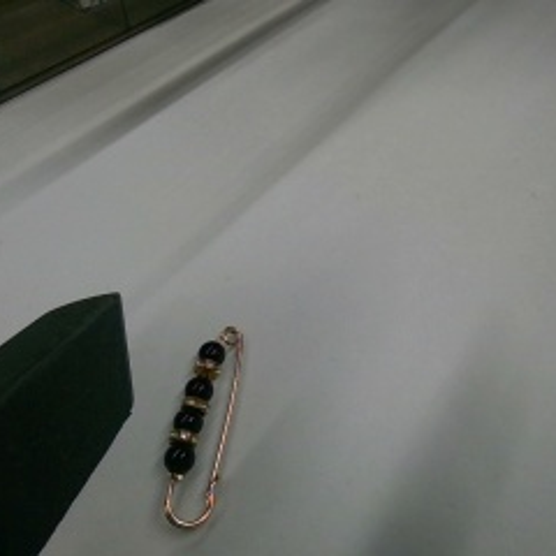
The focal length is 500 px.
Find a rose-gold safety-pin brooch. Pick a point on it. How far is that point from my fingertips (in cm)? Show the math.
Where the fingertips would meet: pixel (372, 311), depth ≈ 11.4 cm
Rose-gold safety-pin brooch: pixel (186, 422), depth ≈ 12.9 cm
Ahead = object depth - fingertip depth = 12.9 - 11.4 = 1.5 cm
Right of the fingertips ≈ -4.6 cm
Down from the fingertips ≈ 3.0 cm
Total distance = sqrt(ahead^2 + right^2 + down^2) = sqrt(1.5^2 + (-4.6)^2 + 3.0^2) = 5.7 cm
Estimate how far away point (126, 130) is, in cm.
20.7
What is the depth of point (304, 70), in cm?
24.3
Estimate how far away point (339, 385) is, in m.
0.14
